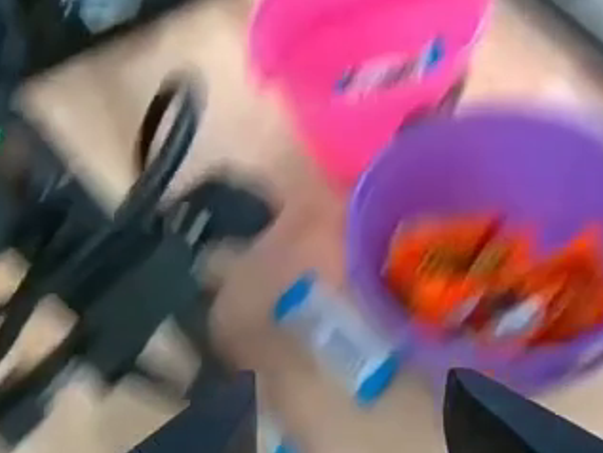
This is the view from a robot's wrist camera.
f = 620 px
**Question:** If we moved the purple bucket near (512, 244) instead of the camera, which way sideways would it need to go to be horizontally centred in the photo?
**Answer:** Left

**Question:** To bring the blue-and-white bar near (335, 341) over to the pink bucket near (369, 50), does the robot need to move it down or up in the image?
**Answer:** Up

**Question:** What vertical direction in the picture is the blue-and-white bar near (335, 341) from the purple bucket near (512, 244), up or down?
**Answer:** Down

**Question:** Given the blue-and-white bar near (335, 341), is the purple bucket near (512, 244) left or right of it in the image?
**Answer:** Right

